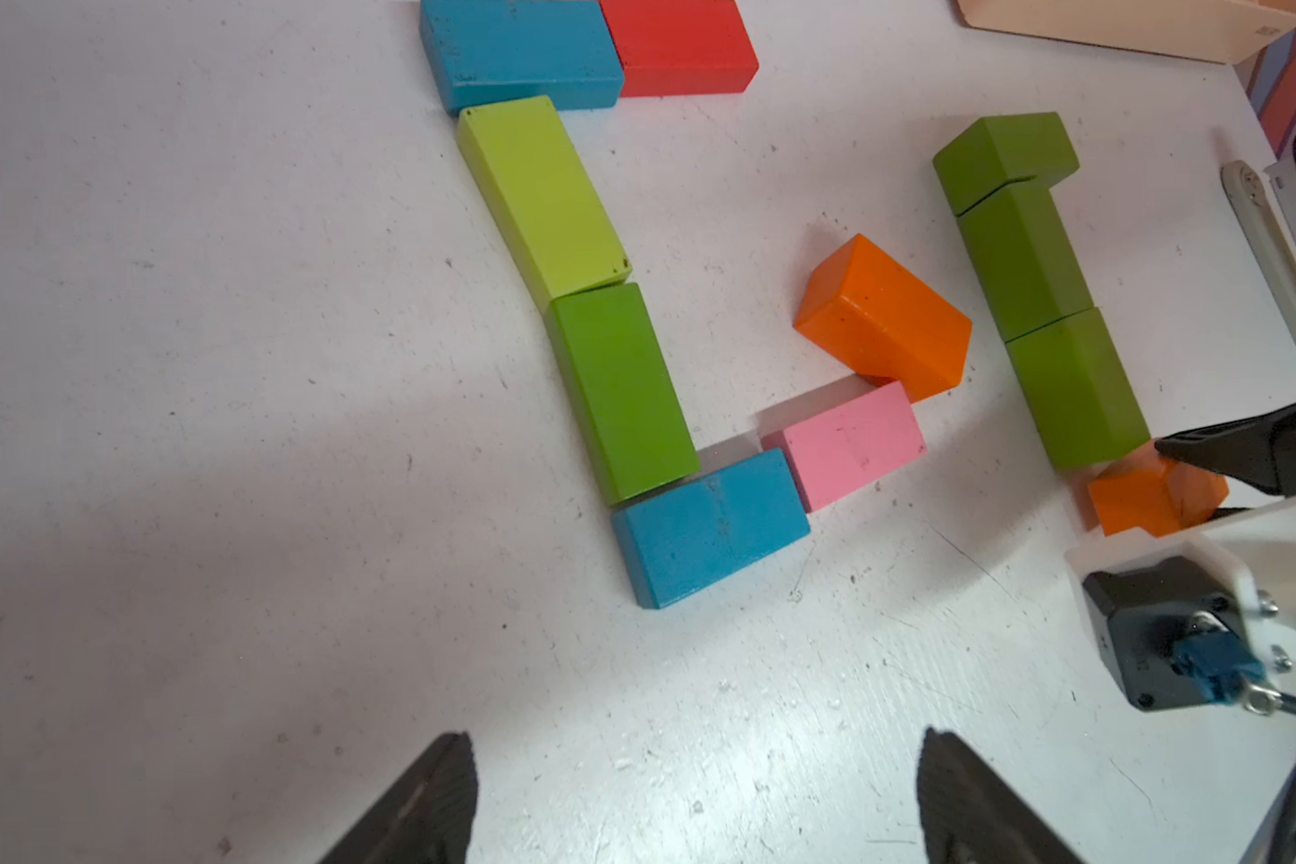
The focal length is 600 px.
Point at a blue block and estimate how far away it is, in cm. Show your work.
Position in the image: (710, 523)
Opposite edges: (626, 563), (800, 497)
Apparent size = sqrt((800 - 626)^2 + (563 - 497)^2) = 186 px
True size: about 6.1 cm
Distance from the camera = focal length * true size / apparent size = 600 * 6.1 / 186 = 19.7 cm
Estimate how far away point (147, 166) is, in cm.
15.6
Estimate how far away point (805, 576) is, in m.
0.21
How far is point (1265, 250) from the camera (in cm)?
41.5
